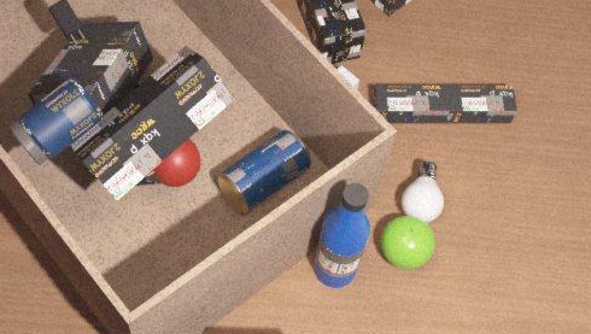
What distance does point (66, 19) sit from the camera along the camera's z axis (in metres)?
1.331

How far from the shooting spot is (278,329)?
4.216 ft

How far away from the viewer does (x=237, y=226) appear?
1.348 m

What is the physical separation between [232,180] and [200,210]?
0.264 feet

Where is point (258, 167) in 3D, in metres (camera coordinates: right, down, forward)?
(-0.050, 0.000, 1.319)

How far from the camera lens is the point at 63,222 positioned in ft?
4.371

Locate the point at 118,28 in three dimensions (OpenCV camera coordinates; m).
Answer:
(-0.248, -0.195, 1.351)

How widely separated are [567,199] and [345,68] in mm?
380

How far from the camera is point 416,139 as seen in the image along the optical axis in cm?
143.7

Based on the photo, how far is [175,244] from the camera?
1.329 m

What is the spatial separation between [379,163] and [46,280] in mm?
477

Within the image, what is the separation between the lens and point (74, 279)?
123.9 cm

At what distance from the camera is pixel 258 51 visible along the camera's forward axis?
136.1cm
